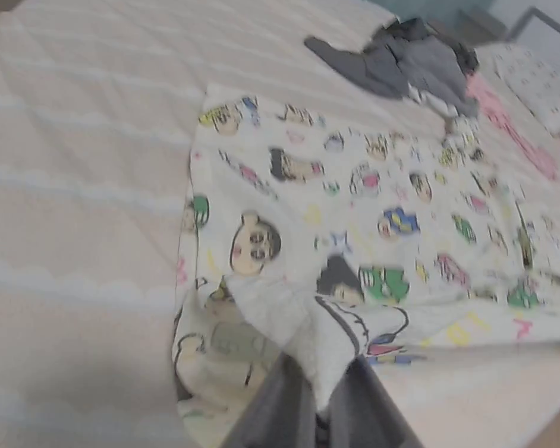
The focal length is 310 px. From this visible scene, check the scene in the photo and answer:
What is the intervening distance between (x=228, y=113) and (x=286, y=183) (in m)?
0.11

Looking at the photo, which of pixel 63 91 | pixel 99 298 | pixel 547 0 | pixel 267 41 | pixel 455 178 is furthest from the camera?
pixel 547 0

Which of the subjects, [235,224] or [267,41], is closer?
[235,224]

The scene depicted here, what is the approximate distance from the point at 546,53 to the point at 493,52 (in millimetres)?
345

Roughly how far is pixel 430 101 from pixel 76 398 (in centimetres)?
65.7

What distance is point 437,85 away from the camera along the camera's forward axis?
0.52 m

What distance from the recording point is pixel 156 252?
217mm

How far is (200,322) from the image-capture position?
0.20 m

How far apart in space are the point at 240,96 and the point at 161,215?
0.18 m

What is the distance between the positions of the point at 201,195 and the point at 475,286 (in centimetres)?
28.8

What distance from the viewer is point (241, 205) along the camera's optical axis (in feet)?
0.83

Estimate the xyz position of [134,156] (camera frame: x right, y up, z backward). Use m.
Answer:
(-0.128, 0.055, -0.254)

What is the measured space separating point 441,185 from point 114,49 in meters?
0.47

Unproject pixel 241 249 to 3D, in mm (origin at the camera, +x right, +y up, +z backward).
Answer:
(-28, -19, -229)

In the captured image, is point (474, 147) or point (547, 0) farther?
point (547, 0)

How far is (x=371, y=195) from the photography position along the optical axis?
1.067ft

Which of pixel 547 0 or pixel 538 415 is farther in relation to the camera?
pixel 547 0

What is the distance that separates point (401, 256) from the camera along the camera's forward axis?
28.9 cm

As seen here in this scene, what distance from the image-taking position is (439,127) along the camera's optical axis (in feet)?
1.71

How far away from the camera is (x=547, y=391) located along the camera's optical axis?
25.3cm

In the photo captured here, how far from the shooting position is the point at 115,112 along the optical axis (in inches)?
10.73

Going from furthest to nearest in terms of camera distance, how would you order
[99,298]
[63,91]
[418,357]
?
[63,91]
[418,357]
[99,298]

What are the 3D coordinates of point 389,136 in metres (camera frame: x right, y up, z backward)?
(0.154, 0.121, -0.404)
